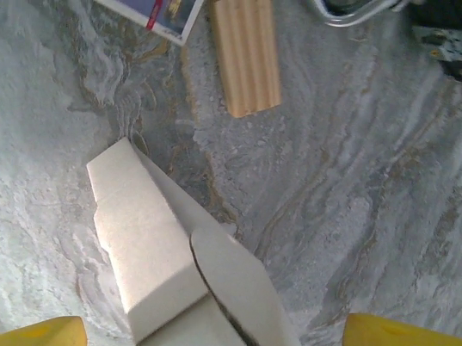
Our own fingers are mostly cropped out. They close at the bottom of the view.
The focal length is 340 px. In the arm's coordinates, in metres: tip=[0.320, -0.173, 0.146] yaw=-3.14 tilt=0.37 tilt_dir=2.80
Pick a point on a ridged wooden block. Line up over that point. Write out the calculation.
Ridged wooden block: pixel (243, 23)
Going straight down, the gripper lands at: (212, 334)
Offset right in the picture ≈ 0.059 m
Offset up in the picture ≈ 0.067 m
Picture right, in the arm's axes = (cos(yaw), sin(yaw)) = (cos(-3.14), sin(-3.14)) = (-1.000, -0.002)
Picture up, in the arm's axes = (-sin(yaw), cos(yaw)) = (0.002, -1.000)
Move = offset right × picture right + offset up × picture up = 0.059 × (-1.000, -0.002) + 0.067 × (0.002, -1.000) = (-0.059, -0.067) m
Target = tip + move = (0.320, -0.173) + (-0.059, -0.067) = (0.261, -0.240) m
Length of the move = √((-0.059)² + (-0.067)²) = 0.089 m
Lined up before moving (within 0.02 m)? 0.089 ≥ 0.02, so no
